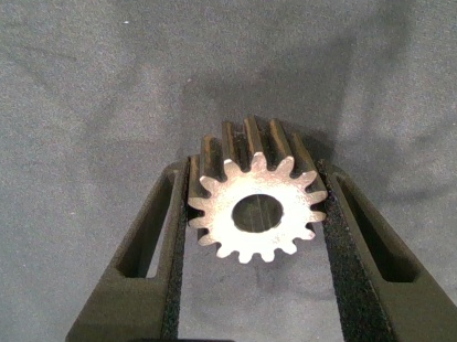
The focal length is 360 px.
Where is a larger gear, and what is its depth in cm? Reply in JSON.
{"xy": [257, 188], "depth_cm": 10.8}
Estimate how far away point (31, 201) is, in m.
0.13
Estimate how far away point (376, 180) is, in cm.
13.5
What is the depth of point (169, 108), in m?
0.11
